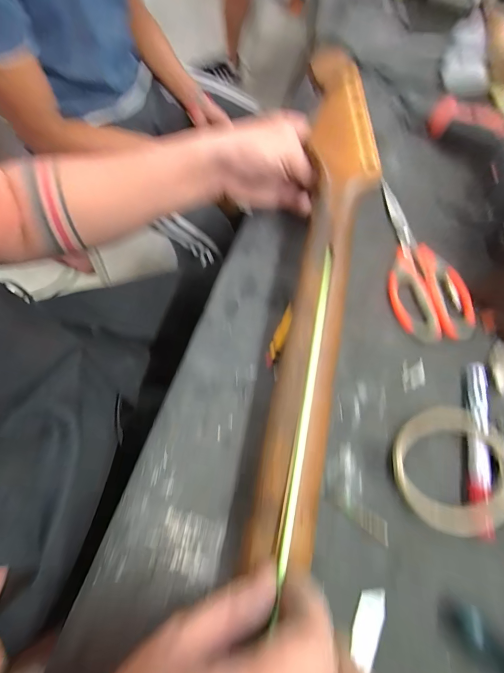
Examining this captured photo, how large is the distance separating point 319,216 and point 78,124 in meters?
0.548

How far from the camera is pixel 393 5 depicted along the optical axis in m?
0.557

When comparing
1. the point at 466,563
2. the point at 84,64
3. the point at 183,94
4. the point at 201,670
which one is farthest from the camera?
the point at 183,94

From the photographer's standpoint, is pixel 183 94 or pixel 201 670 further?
pixel 183 94

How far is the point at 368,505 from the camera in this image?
10.01 inches

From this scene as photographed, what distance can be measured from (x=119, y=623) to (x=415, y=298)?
0.374 metres

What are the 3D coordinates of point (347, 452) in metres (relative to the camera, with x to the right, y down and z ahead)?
(0.084, 0.101, 0.271)

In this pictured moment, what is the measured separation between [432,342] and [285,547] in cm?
22.8

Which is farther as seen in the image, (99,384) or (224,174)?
(99,384)

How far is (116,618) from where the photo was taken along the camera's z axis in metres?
0.219

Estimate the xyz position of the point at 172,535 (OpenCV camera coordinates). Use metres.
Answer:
(-0.062, 0.156, 0.244)

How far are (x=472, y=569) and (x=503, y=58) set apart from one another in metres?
0.685

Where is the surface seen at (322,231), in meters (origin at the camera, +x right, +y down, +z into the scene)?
(0.066, -0.099, 0.292)

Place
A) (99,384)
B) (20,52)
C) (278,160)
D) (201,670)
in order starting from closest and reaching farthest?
(201,670) < (278,160) < (99,384) < (20,52)

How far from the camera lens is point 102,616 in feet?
0.718

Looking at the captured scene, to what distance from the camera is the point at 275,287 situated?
1.083 feet

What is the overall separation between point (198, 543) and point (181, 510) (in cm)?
2.8

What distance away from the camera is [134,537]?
24.2cm

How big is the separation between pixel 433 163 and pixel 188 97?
2.076ft

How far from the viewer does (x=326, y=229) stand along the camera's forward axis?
0.951 feet

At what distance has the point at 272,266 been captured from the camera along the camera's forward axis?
0.344 metres

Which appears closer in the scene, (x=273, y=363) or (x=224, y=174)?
(x=273, y=363)

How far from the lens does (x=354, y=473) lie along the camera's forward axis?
265 millimetres
